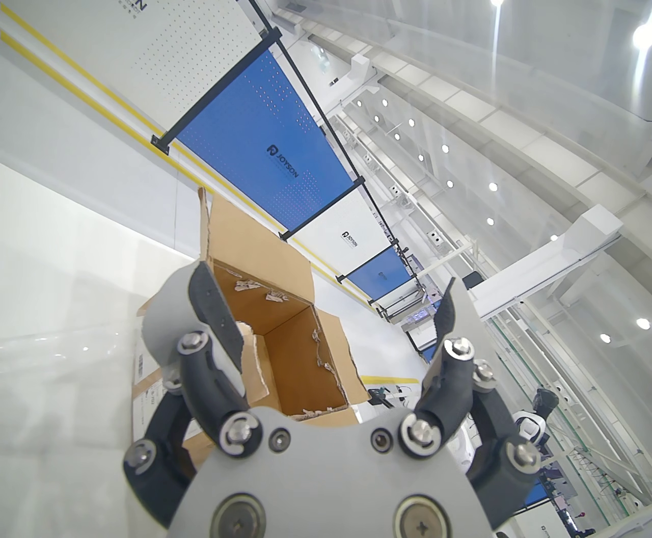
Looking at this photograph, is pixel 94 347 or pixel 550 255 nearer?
pixel 94 347

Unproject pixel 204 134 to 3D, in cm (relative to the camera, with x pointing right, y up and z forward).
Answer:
(-99.9, 104.6, 183.8)

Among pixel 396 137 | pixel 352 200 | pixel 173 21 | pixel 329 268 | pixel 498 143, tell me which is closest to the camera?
pixel 173 21

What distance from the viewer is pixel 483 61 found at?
6836 millimetres

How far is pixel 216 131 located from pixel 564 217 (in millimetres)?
9009

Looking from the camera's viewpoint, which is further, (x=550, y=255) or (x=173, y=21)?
(x=550, y=255)

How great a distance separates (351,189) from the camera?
8.915 feet

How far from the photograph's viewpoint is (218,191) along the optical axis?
212.8 centimetres

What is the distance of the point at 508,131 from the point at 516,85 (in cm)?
134.4

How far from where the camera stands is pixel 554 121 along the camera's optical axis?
6283mm

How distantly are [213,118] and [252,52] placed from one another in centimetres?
52.8

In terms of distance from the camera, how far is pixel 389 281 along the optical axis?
15.381 feet

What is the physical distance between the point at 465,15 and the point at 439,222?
6128 millimetres

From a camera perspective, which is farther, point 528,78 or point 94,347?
point 528,78

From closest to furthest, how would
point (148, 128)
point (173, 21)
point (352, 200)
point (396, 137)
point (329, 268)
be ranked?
point (173, 21) → point (148, 128) → point (352, 200) → point (329, 268) → point (396, 137)

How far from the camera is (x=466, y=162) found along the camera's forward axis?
829.7 cm

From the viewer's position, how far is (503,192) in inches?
305.29

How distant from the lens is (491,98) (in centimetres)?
730.9

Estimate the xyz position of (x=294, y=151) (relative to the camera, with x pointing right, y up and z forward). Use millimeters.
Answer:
(-346, 1066, 2182)

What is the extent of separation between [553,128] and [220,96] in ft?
29.291

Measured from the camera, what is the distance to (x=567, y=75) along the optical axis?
5406 millimetres

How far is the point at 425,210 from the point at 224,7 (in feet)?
28.162

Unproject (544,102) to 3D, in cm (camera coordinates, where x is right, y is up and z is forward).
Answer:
(591.1, 465.1, 624.2)
